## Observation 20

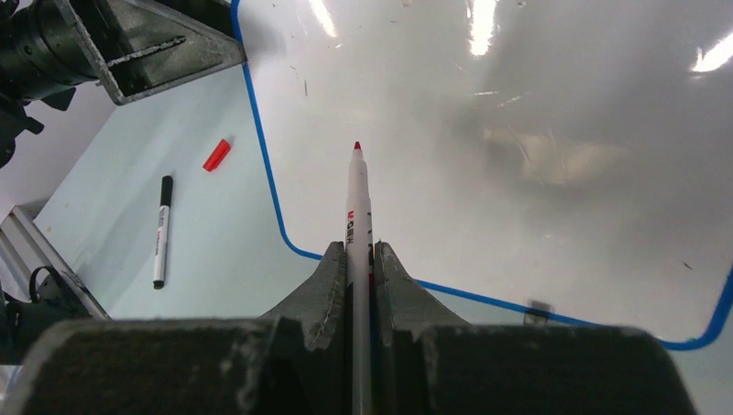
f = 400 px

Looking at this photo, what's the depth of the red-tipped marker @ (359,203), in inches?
5.8
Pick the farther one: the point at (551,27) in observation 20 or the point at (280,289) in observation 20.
point at (280,289) in observation 20
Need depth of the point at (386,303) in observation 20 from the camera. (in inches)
3.4
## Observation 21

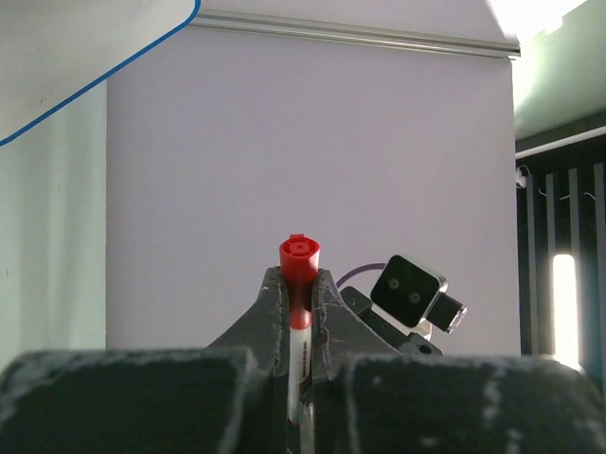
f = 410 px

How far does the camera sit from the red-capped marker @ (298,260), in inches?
4.9
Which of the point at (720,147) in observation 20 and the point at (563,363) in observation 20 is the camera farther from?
point at (720,147) in observation 20
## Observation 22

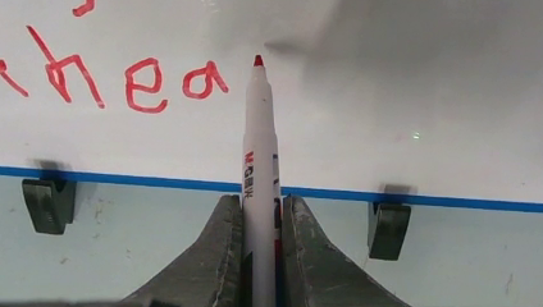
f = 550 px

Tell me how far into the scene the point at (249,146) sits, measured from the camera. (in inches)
5.8
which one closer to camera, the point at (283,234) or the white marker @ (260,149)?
point at (283,234)
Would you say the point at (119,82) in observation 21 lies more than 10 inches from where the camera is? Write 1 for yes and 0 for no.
1
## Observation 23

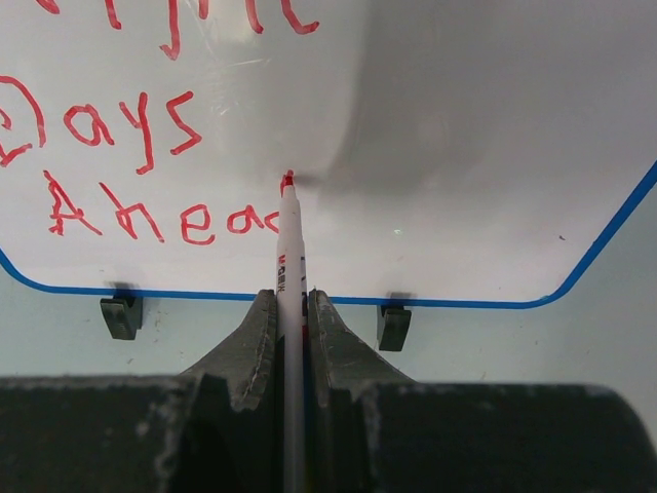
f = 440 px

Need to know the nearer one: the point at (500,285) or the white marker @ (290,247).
white marker @ (290,247)
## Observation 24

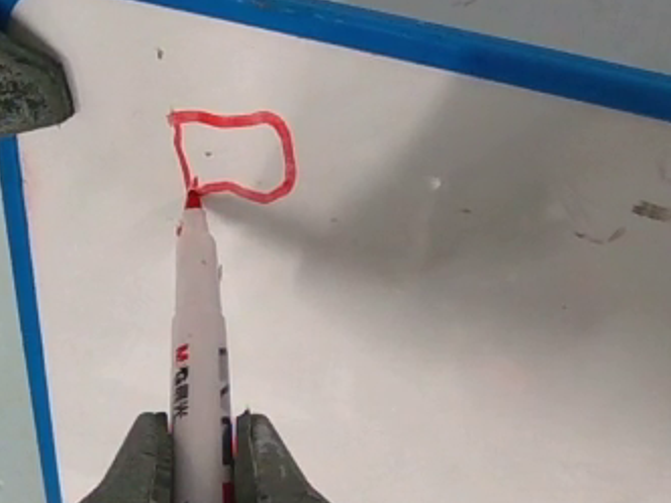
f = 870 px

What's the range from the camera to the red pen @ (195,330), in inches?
5.7
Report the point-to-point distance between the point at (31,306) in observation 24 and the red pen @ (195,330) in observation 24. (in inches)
3.3
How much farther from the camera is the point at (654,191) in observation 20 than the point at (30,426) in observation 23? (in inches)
6.5
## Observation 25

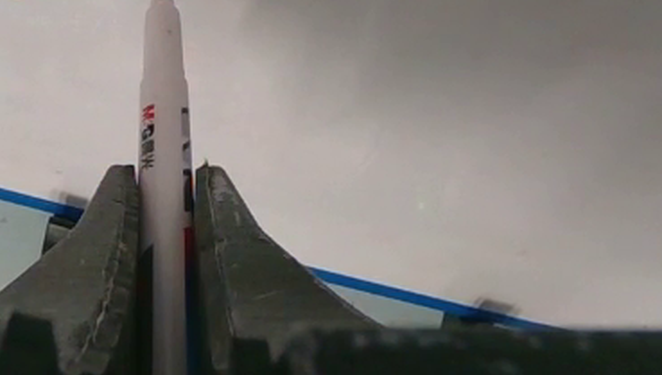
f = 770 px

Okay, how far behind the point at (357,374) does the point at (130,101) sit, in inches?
7.2
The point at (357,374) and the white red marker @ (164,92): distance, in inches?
4.4
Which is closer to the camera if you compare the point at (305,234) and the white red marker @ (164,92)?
white red marker @ (164,92)
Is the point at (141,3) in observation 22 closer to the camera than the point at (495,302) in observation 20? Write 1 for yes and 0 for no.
1
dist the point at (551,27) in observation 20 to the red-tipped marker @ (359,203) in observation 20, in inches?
5.0
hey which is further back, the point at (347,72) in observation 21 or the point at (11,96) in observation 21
point at (347,72) in observation 21
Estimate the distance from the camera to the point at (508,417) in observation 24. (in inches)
7.6
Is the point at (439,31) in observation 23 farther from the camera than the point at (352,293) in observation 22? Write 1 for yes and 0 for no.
1
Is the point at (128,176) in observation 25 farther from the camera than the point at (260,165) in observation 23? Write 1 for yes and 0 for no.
0
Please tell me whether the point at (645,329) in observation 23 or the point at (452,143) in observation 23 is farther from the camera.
point at (645,329) in observation 23
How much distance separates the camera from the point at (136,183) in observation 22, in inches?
9.6
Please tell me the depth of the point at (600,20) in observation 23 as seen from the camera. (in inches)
5.2
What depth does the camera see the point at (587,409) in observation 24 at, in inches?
7.4
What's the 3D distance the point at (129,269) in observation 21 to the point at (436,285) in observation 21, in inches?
26.1
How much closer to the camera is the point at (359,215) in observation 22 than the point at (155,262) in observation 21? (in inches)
21.3
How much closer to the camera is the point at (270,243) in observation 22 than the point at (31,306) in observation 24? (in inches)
4.0
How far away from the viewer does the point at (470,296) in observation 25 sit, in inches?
11.0
